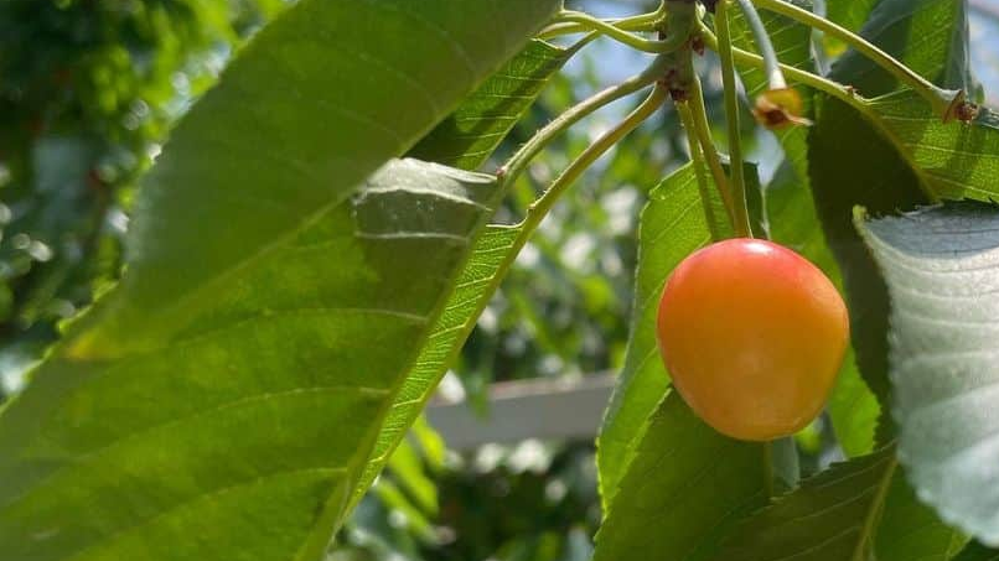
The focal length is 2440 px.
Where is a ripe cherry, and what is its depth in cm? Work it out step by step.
Position in the image: (751, 337)
Endpoints: (712, 245), (793, 431)
Size in the image = √((793 − 712)² + (431 − 245)²) = 203 px
Physical size ≈ 2.3 cm
Depth = focal length × physical size / size in the image = 2440 × 2.3 / 203 = 27.6 cm
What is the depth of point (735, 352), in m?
0.275
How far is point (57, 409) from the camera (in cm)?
25.6
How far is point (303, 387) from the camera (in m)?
0.267
